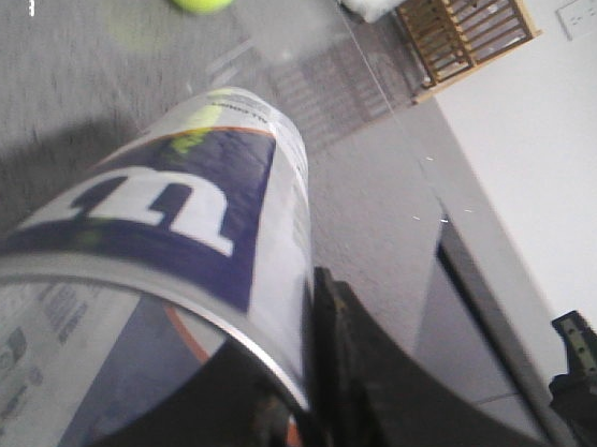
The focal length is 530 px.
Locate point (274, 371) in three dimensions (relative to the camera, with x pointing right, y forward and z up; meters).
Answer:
(-0.004, 0.083, -0.023)

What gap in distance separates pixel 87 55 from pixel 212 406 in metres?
0.269

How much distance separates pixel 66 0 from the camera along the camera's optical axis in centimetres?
28.9

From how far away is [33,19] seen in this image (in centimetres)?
26.4

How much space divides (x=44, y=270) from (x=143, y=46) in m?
0.289

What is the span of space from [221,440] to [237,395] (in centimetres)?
1.2

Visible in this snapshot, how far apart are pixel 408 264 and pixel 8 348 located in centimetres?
54.9

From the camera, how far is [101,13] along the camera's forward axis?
31.1 centimetres

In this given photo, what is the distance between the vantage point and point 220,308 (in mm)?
83

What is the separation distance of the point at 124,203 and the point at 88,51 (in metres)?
0.228

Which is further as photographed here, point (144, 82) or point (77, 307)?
point (144, 82)

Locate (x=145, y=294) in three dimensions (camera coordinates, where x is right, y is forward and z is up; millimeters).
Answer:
(-23, 81, -11)

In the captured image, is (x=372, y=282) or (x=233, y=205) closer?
(x=233, y=205)

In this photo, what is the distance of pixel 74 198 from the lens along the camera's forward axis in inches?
4.15

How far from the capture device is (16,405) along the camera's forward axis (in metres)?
0.121

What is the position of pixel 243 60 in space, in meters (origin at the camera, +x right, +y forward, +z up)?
(-0.048, 0.452, 0.142)

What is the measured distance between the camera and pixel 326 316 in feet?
0.350

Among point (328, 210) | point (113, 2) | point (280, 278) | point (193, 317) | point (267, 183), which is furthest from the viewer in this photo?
point (328, 210)

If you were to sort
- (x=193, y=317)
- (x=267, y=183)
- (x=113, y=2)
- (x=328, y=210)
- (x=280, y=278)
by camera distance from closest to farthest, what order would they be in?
(x=193, y=317) → (x=280, y=278) → (x=267, y=183) → (x=113, y=2) → (x=328, y=210)

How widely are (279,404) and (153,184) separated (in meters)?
0.053

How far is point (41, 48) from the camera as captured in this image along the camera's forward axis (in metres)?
0.262

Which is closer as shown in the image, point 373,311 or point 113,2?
point 113,2

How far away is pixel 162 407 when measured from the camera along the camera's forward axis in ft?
0.231
